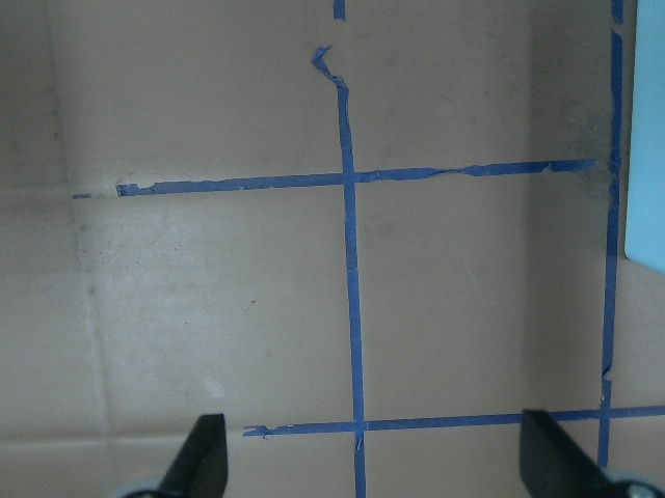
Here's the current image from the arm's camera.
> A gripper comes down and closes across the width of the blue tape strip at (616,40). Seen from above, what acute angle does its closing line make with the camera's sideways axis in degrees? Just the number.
8
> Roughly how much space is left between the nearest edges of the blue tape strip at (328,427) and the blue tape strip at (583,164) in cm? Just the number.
23
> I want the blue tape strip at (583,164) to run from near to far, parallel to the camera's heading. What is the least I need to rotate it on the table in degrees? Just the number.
82
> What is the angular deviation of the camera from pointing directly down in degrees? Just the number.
10
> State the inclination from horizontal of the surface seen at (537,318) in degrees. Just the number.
0
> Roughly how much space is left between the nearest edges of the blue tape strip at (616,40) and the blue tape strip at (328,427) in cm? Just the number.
24
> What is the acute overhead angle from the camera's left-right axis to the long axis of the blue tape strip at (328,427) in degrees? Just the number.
3
